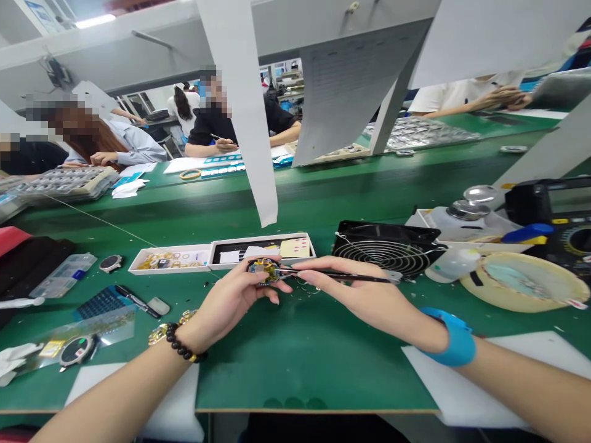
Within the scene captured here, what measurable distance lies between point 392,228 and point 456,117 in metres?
1.117

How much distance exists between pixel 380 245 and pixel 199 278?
0.319m

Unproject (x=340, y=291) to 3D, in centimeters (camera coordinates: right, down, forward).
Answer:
(4.5, 9.9, 22.4)

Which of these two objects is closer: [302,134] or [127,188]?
[302,134]

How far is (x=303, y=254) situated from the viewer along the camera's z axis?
1.231 feet

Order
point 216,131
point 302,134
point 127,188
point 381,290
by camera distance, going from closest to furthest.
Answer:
1. point 381,290
2. point 302,134
3. point 127,188
4. point 216,131

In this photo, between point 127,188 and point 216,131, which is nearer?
point 127,188

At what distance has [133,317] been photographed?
0.279 metres

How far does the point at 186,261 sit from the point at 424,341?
1.282 feet

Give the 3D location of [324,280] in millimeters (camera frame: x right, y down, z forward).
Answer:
(28, 87, 225)

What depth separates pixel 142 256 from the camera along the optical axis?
372mm

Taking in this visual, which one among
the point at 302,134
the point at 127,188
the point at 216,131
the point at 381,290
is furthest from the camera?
the point at 216,131

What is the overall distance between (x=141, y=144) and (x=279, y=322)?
123.0 cm

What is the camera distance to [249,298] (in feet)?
0.869

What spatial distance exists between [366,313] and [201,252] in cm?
33.3

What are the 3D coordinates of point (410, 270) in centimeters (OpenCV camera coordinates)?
(15.9, 9.4, 32.6)

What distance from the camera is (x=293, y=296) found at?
1.074ft

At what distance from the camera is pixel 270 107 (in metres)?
0.835

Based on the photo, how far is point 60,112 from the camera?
1.814 feet

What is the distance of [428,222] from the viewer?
1.271 feet

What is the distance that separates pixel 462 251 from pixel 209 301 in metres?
0.338

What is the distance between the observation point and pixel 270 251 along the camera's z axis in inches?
15.73
